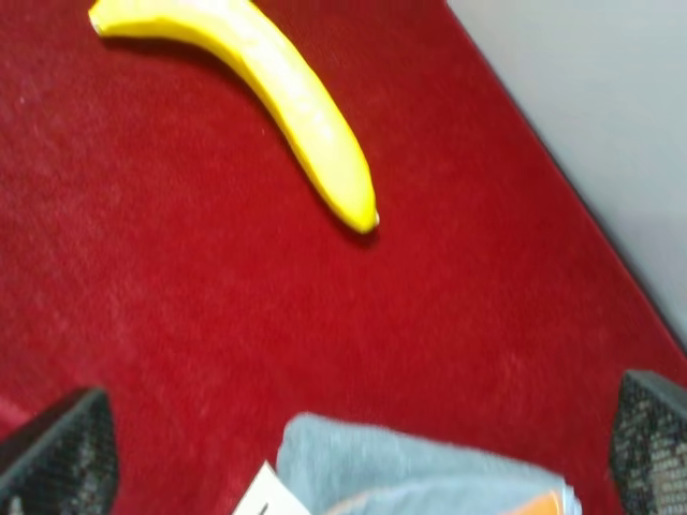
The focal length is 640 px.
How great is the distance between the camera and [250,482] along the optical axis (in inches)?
14.09

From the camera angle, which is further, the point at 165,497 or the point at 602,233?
the point at 602,233

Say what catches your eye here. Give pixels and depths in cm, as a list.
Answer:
- banana [263, 81]: 34.6 cm

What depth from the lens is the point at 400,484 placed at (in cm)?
31.9

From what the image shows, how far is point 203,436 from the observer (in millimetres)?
357

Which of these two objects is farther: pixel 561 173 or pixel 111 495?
pixel 561 173

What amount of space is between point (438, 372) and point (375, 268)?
0.239 feet

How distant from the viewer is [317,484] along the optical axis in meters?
0.316

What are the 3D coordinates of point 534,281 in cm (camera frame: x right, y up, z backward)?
(12.0, -1.2, -40.4)

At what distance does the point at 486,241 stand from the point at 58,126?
0.256 meters

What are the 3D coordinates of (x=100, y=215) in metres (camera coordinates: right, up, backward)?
(-0.132, 0.026, -0.357)

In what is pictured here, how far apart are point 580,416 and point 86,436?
0.357m

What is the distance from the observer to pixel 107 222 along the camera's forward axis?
0.357 metres

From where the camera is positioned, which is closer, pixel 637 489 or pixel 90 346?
pixel 637 489

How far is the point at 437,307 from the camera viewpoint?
39.0cm

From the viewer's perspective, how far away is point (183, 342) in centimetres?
35.9

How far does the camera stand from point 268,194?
0.376 m

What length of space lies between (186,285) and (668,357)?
0.306 meters
